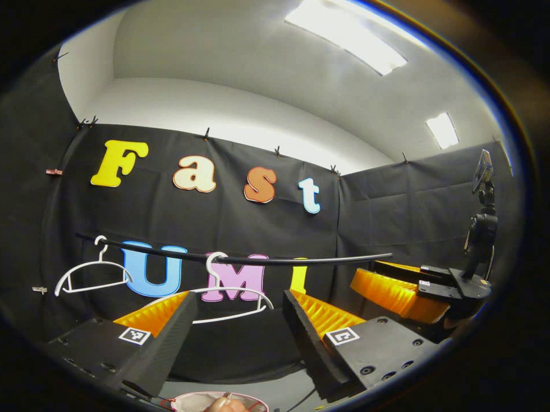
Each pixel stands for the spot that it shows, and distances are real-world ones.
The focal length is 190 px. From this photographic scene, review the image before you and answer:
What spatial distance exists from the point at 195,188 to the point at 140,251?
1.882 ft

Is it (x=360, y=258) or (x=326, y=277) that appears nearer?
(x=360, y=258)

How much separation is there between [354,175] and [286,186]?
438 mm

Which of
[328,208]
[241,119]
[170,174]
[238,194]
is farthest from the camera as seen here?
[241,119]

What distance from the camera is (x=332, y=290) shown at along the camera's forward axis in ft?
3.668

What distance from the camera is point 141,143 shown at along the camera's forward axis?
780 mm

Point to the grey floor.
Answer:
[293,392]

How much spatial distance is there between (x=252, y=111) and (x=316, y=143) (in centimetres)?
75.2

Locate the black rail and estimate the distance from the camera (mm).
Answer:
(240, 261), 363 mm

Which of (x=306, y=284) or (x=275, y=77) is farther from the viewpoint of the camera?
(x=275, y=77)

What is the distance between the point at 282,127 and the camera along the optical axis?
1693 millimetres

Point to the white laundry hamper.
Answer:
[186,400]

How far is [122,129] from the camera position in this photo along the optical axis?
74.0cm

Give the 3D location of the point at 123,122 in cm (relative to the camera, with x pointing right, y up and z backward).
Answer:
(-111.8, 76.7, -90.6)

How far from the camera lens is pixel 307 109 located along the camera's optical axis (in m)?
2.070

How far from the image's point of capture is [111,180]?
64.6 cm

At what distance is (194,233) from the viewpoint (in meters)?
0.815

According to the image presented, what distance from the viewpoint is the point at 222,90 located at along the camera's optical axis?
1.578 m

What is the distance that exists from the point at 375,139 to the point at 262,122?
6.026ft

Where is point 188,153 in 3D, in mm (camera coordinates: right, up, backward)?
(-480, 349, -915)
